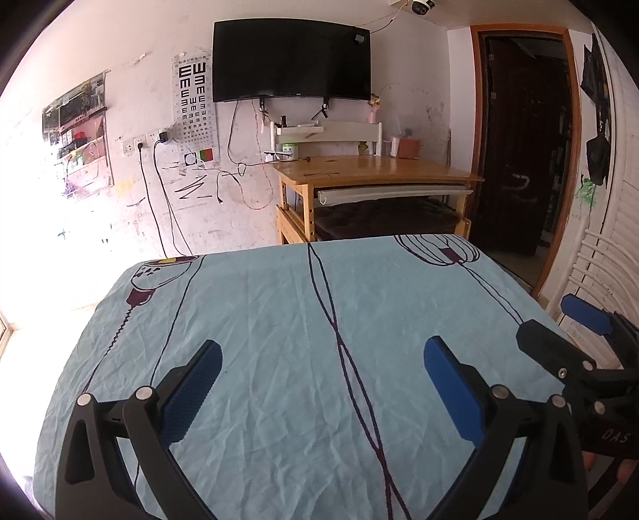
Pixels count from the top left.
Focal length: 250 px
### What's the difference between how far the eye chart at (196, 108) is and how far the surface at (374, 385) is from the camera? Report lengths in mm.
856 mm

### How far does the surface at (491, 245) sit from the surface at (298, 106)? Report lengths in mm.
1946 mm

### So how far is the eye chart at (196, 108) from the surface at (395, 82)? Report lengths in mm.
1349 mm

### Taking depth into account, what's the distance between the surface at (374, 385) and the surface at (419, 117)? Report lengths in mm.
2001 mm

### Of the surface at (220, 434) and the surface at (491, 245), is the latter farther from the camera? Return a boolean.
true

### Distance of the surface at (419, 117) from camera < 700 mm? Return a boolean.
false

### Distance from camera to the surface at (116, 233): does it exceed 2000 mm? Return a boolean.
false

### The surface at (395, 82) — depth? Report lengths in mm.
1310 mm

